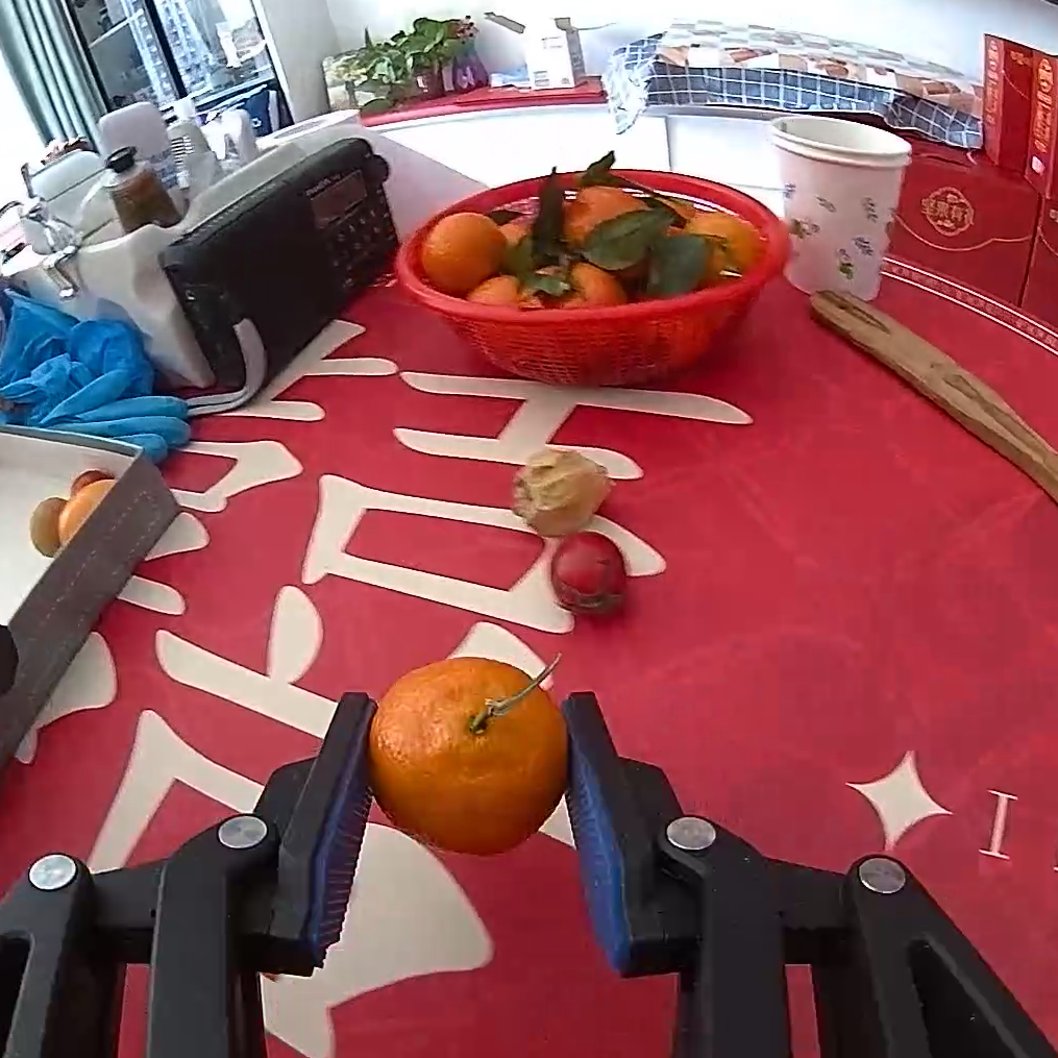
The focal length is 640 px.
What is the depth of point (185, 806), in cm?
16.8
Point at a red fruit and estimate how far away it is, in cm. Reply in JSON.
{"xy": [588, 571], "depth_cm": 17.3}
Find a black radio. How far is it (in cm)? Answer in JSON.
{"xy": [286, 251], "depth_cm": 29.6}
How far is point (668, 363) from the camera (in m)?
0.23
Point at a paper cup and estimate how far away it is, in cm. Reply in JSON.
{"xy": [838, 220], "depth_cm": 23.5}
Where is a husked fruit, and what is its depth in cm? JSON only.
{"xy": [559, 491], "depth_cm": 19.0}
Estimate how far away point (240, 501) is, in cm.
25.6
